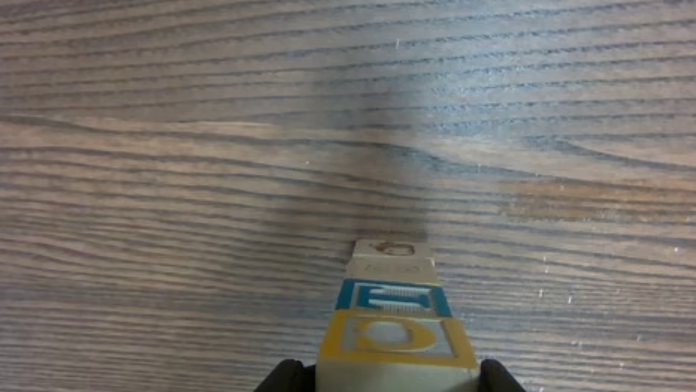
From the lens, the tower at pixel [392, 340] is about 9.1 centimeters away.
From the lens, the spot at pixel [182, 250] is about 21.2 centimeters away.
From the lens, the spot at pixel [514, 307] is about 20.3 centimeters away.
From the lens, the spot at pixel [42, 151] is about 21.3 centimeters away.
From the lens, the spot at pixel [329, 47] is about 19.8 centimeters away.
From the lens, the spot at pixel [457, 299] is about 20.5 centimeters away.
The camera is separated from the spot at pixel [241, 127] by 20.5 centimeters.
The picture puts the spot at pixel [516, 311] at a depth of 20.3 centimeters.
